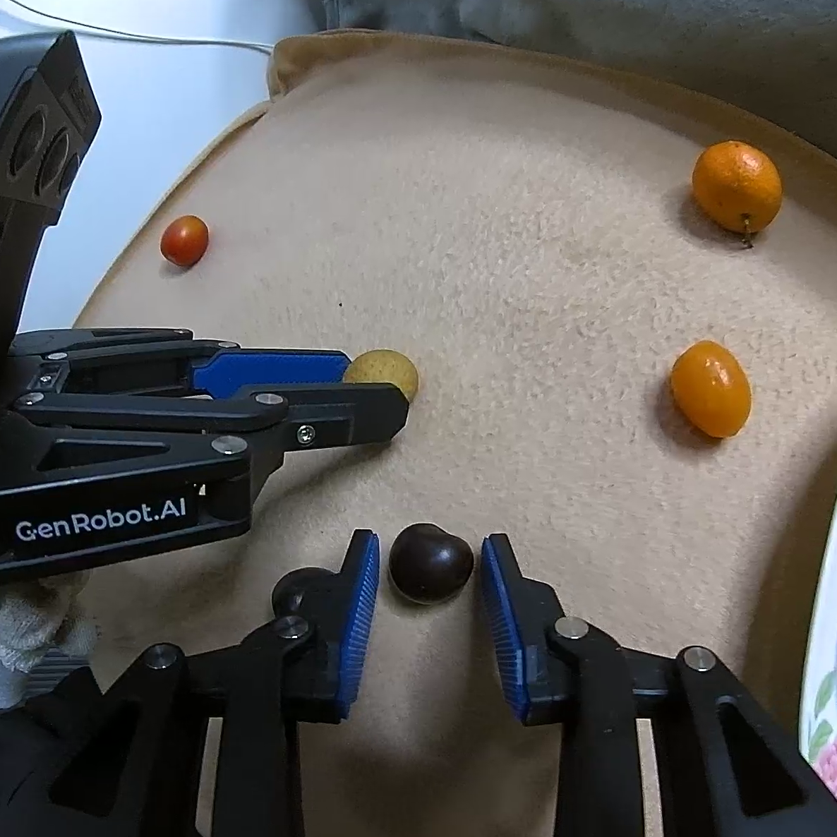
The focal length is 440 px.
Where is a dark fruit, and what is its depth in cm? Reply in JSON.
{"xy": [428, 572], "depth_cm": 11.7}
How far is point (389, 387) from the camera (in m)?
0.130
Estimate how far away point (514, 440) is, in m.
0.135
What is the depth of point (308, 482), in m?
0.157
